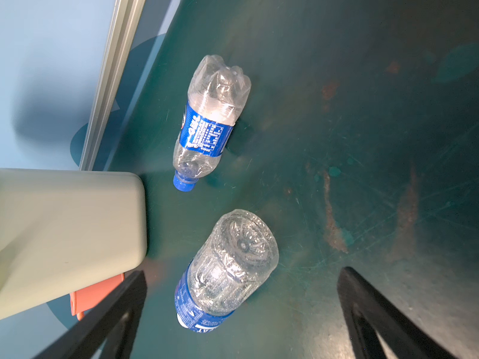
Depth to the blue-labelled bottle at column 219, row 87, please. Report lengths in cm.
18.8 cm
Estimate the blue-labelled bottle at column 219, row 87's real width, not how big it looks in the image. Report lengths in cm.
5.0 cm
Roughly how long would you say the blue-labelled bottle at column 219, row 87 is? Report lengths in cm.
15.4 cm
